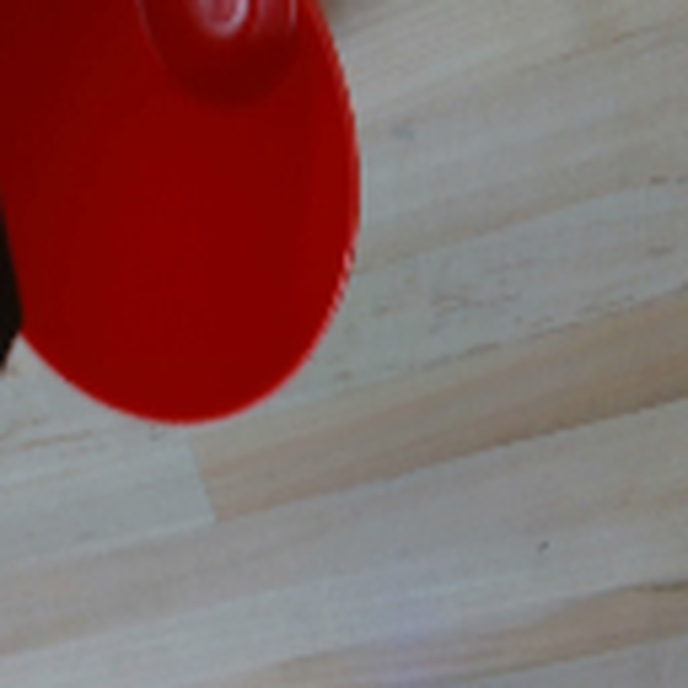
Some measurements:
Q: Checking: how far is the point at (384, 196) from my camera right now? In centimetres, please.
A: 21.6 cm
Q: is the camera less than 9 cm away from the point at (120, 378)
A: no
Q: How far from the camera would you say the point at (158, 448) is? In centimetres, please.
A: 25.9 cm
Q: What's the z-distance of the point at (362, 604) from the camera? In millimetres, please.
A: 299 mm
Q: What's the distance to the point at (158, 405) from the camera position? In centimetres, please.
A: 15.0 cm
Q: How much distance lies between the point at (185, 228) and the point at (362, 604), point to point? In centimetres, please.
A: 17.4 cm
